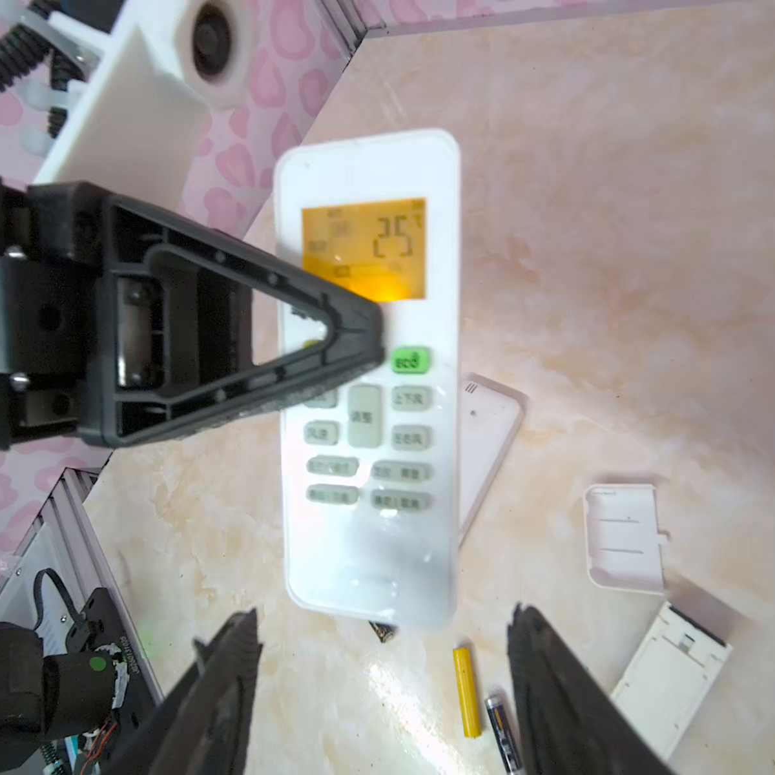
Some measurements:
Q: If a depth cutoff kept only the closer of the yellow battery at (468, 701) and the white remote control, would the yellow battery at (468, 701) be kept?
A: no
Q: In the OpenGL convention, where the camera looks down the negative z axis, which object has a z value nearer to zero, the yellow battery at (468, 701) or the white remote control?
A: the white remote control
